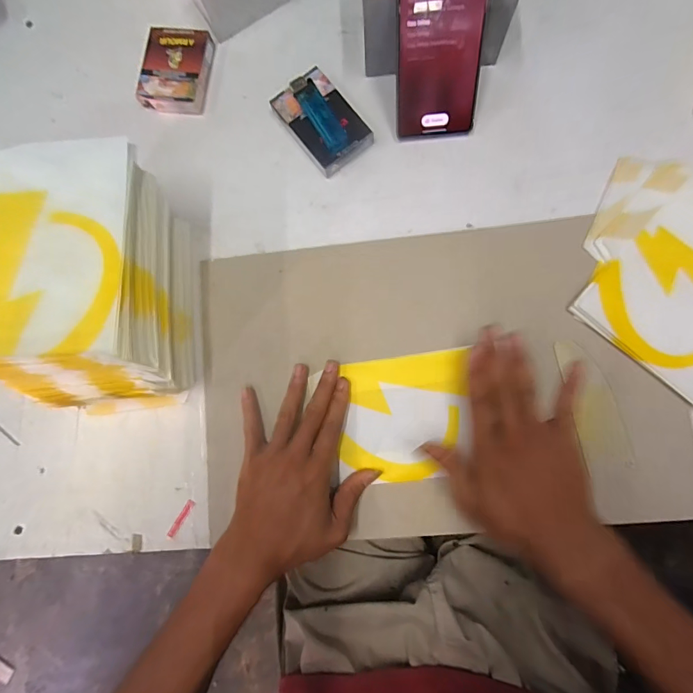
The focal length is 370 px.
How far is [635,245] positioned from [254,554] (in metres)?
0.428

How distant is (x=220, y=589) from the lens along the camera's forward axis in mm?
289

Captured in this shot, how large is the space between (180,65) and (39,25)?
0.650 ft

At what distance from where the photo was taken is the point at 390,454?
0.343 meters

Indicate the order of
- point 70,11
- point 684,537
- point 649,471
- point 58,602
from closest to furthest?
point 649,471 < point 70,11 < point 684,537 < point 58,602

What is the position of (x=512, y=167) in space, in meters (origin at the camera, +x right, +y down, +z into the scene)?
(0.164, -0.177, 0.367)

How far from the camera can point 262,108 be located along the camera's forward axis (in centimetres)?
39.5

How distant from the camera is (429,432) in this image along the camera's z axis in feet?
1.114

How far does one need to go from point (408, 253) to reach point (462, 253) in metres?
0.052

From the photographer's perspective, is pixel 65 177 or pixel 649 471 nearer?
pixel 65 177

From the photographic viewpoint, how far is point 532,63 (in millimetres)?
377

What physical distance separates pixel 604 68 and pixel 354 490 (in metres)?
0.477

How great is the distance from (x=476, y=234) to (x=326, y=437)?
242mm

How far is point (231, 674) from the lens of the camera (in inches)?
40.35

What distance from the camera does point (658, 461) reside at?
0.326m

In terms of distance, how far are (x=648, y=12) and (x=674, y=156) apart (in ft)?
0.528

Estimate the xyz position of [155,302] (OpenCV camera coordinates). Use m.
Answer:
(-0.160, -0.037, 0.312)

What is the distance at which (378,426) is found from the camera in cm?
34.7

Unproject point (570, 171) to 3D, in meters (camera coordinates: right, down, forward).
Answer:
(0.217, -0.169, 0.360)

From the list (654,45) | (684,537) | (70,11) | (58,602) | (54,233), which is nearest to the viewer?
(54,233)

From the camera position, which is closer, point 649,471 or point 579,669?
point 649,471

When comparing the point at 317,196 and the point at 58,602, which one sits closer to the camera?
the point at 317,196

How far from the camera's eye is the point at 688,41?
14.59 inches
